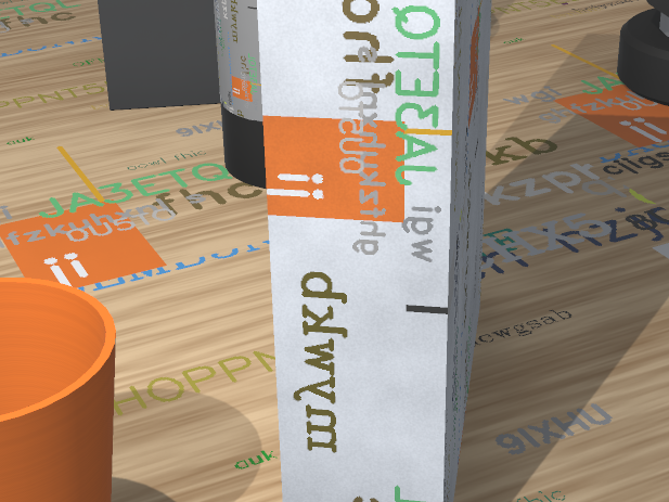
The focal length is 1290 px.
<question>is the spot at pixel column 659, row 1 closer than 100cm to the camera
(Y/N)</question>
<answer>Y.</answer>
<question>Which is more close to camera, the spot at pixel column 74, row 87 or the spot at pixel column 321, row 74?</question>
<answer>spot at pixel column 321, row 74</answer>
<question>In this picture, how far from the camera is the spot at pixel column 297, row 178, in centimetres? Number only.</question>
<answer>36.9</answer>
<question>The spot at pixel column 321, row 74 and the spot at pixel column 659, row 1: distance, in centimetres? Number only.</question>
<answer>49.3</answer>
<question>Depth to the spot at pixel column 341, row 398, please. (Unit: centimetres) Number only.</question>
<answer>40.4</answer>
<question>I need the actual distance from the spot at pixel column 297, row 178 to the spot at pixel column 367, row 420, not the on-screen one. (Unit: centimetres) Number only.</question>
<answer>8.5</answer>
